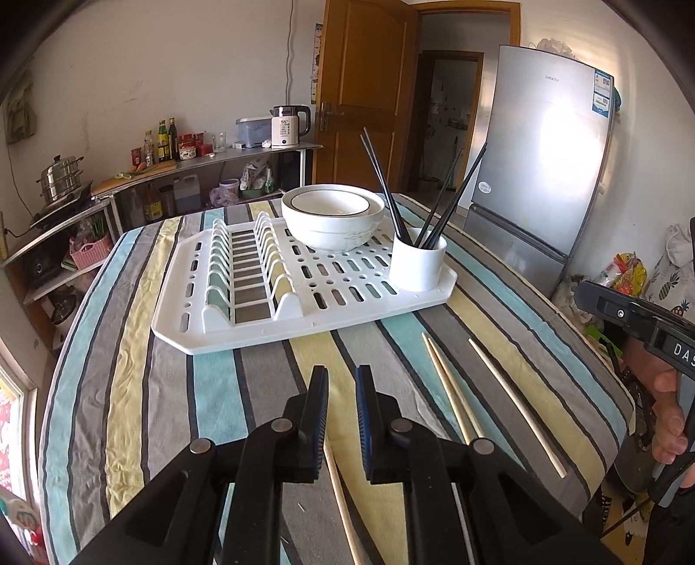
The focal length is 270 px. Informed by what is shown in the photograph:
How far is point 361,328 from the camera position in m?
0.290

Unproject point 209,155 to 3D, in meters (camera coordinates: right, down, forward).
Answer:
(-0.707, -0.780, 1.116)

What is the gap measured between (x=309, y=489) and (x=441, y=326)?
0.747ft

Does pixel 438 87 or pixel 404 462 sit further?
pixel 438 87

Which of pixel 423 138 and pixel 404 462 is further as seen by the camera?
pixel 423 138

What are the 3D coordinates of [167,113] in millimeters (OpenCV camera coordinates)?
(-996, -1077, 960)

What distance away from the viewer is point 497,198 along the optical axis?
888 millimetres

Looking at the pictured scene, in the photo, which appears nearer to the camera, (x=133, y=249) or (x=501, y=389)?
(x=501, y=389)

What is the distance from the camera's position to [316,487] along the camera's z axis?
16.0 cm

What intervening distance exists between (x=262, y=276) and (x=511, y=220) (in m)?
0.979

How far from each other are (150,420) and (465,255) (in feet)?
1.705

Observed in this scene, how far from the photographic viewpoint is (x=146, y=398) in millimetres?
191

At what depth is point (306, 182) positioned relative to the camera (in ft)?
5.023

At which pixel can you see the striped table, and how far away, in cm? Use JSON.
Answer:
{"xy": [130, 391], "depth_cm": 19.2}

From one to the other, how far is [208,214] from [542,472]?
0.694 metres

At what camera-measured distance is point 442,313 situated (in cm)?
32.1

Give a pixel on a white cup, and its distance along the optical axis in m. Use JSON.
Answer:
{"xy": [416, 265], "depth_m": 0.310}

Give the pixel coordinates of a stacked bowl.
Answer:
(332, 214)

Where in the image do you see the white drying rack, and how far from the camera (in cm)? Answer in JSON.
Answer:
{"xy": [303, 283], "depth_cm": 33.5}

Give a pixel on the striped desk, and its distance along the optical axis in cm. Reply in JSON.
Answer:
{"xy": [130, 347], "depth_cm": 23.2}

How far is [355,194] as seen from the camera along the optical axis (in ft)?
1.350

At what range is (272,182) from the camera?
5.048 ft
